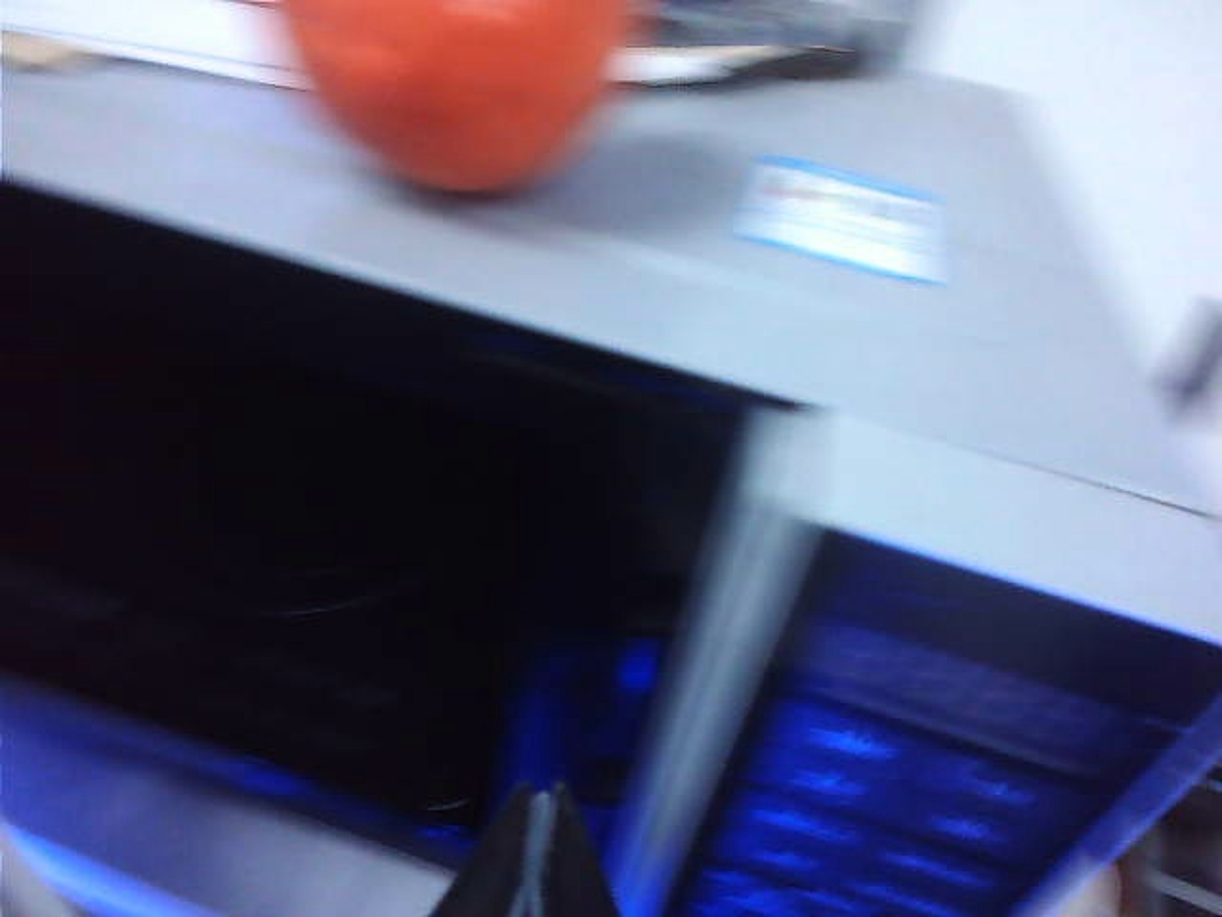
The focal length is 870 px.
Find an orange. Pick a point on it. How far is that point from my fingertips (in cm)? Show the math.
Where the fingertips would meet: pixel (540, 793), depth ≈ 9.6 cm
Orange: pixel (461, 86), depth ≈ 15.1 cm
Ahead = object depth − fingertip depth = 15.1 − 9.6 = 5.5 cm
Right of the fingertips ≈ -1.9 cm
Down from the fingertips ≈ -10.1 cm
Total distance = √(ahead² + right² + down²) = √(5.5² + (-1.9)² + (-10.1)²) = 11.7 cm
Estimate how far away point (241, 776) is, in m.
0.316
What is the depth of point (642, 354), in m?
0.160
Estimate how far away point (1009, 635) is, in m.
0.135
